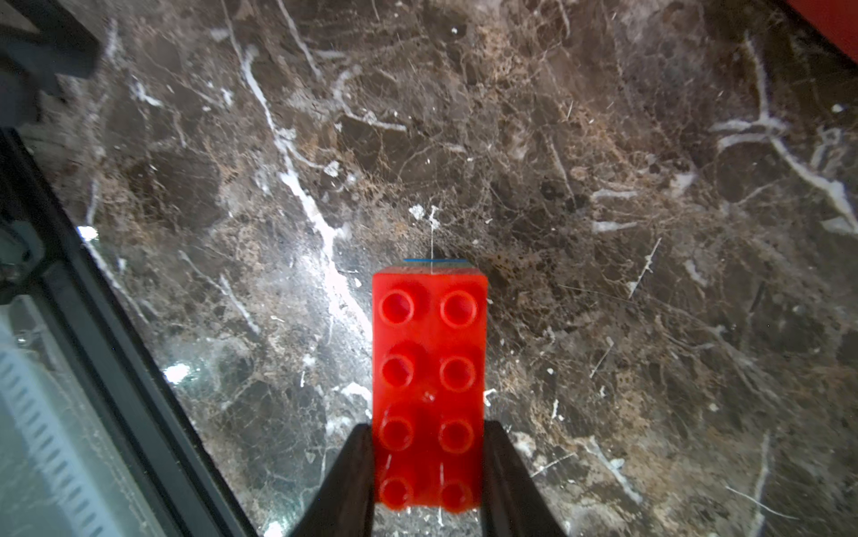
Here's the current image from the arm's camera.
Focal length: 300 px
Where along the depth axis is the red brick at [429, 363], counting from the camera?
Looks like 82 millimeters.
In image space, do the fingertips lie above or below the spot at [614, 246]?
In the frame, the fingertips are below the spot at [614, 246].
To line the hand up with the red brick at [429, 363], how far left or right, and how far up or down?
0 millimeters to the left and 29 millimeters up should do it.
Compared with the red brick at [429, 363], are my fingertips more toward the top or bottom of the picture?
The fingertips are nearer the bottom of the picture than the red brick at [429, 363].
